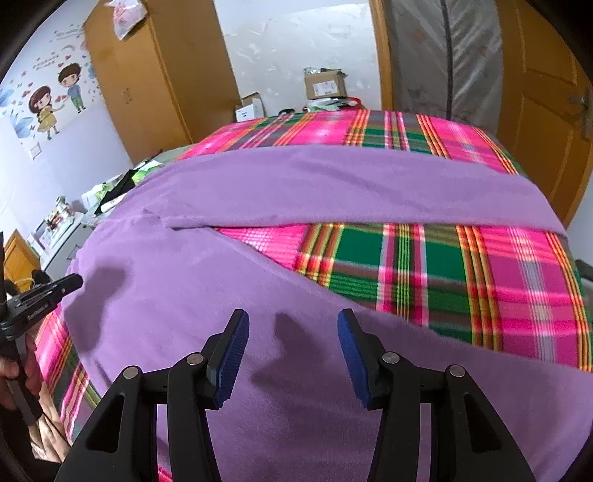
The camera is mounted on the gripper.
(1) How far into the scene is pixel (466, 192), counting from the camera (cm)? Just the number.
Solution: 20.3
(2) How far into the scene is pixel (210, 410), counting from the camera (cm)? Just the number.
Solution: 11.4
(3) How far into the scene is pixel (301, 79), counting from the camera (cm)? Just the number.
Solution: 108.9
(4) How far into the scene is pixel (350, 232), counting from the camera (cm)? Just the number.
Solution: 20.2
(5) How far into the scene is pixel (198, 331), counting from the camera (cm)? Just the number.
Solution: 15.8
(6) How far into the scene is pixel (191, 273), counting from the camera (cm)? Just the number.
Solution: 19.7
